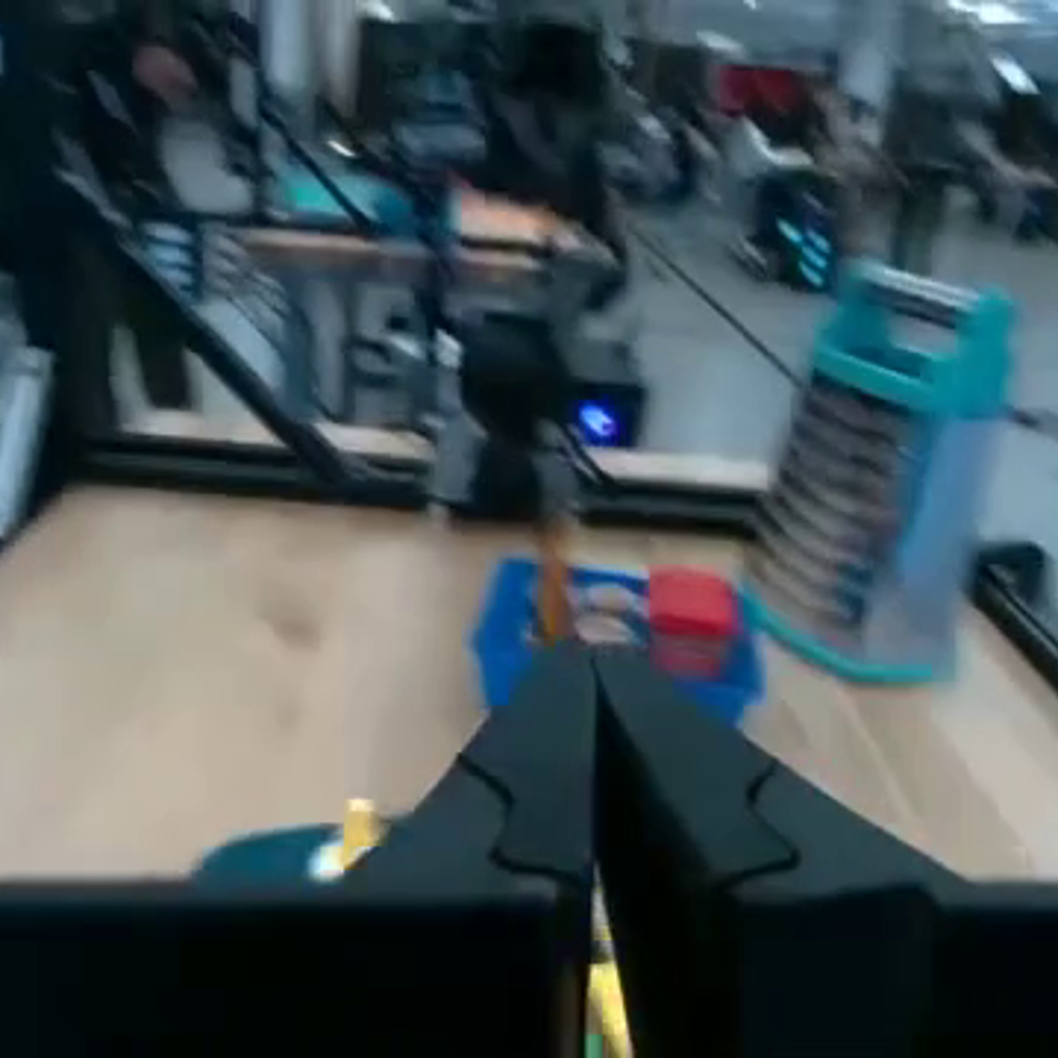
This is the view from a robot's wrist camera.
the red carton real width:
4.5 cm.
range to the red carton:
51.5 cm.
